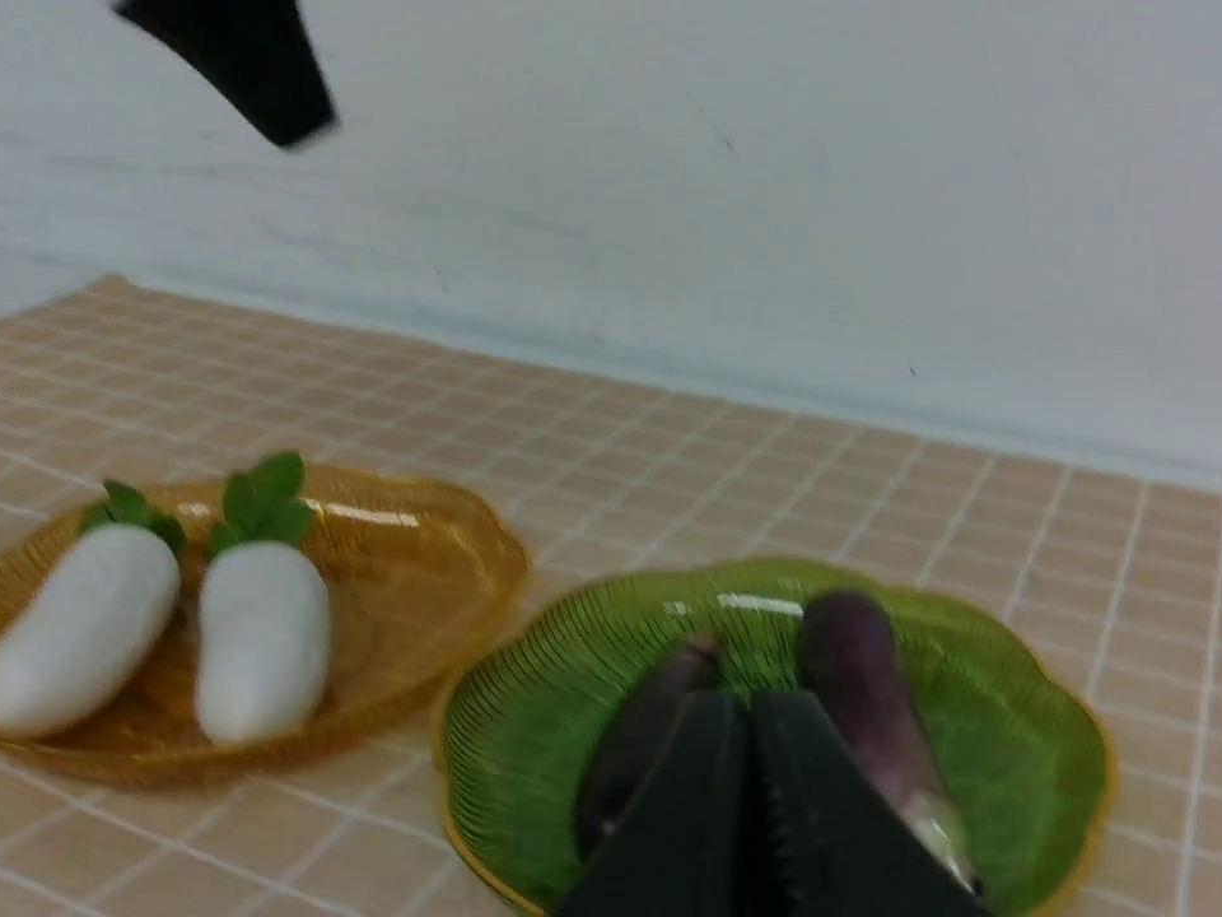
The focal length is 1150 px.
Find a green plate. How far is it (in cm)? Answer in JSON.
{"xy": [1017, 740], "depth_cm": 45.8}
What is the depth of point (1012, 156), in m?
0.681
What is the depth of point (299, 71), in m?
0.392
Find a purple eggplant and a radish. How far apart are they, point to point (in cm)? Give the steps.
Purple eggplant: pixel (853, 676), depth ≈ 45.6 cm
Radish: pixel (66, 653), depth ≈ 45.5 cm
Difference across the image ≈ 30.9 cm
Depth difference = 45.6 − 45.5 = 0.1 cm
Total distance = √(difference across the image² + depth difference²) = √(30.9² + 0.1²) = 30.9 cm
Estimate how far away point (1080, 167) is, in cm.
67.0
